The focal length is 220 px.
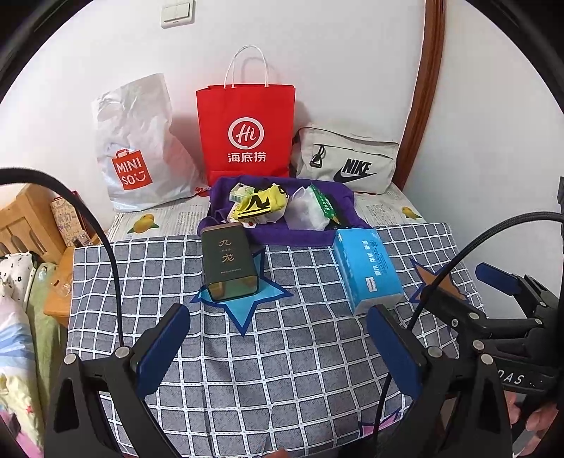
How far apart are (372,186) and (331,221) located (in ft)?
0.816

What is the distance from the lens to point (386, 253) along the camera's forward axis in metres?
0.367

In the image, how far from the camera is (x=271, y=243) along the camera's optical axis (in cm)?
43.5

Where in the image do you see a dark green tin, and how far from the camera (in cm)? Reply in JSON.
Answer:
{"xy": [228, 264], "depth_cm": 32.6}

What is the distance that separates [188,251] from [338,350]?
1.069 ft

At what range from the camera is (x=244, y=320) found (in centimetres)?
32.9

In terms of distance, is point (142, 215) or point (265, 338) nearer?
point (265, 338)

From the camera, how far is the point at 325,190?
564 mm

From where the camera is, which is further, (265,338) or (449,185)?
(449,185)

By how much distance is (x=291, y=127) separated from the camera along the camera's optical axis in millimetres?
466

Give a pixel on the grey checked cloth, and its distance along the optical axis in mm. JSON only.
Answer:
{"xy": [282, 369], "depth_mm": 276}

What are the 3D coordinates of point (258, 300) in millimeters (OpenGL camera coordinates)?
(-33, -94, -358)

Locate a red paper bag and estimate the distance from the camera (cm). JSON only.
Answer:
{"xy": [246, 129], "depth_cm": 45.8}

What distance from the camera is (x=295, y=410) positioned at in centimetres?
23.5

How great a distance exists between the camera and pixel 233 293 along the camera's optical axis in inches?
13.45

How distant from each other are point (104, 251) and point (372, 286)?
21.15 inches

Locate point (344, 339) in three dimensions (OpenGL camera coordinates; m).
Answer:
(0.106, -0.152, -0.313)

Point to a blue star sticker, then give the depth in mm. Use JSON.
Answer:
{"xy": [243, 303], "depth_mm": 351}

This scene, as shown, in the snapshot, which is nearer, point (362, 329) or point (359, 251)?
point (362, 329)

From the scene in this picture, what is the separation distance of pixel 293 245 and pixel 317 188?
179mm

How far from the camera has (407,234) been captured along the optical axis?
480 mm
